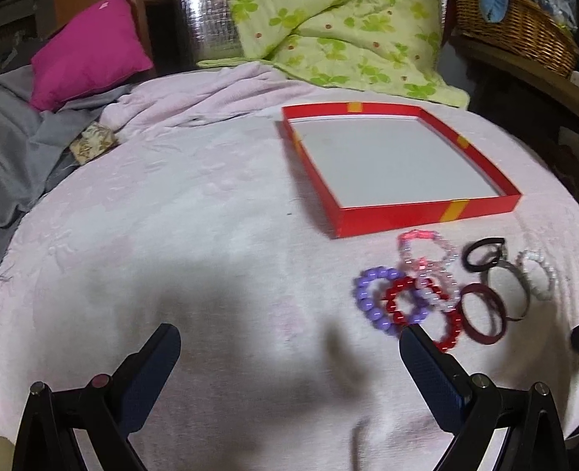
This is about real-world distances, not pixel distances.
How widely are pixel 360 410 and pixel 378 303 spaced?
0.08 metres

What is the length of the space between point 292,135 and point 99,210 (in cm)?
27.1

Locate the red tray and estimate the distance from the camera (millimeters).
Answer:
(427,215), 217 millimeters

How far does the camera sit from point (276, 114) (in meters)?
0.47

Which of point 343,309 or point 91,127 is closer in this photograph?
point 343,309

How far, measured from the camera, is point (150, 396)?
6.9 centimetres

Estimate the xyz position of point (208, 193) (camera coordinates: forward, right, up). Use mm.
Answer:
(271, -88, 47)

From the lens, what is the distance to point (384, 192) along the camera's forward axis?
25.3cm

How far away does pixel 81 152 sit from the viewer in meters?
0.40

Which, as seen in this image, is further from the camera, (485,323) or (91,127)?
(91,127)

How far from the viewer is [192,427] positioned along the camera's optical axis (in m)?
0.12

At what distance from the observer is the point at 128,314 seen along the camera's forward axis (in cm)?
17.0

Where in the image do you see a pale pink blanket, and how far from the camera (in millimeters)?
(162, 236), 228 millimeters

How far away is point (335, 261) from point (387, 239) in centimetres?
5.4

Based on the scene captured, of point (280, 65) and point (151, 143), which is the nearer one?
point (151, 143)

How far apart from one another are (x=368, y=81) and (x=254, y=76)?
0.34 meters

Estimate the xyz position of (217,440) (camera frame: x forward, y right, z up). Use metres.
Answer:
(0.115, -0.044, -0.122)

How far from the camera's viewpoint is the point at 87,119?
42.2cm

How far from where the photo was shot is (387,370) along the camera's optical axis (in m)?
0.14
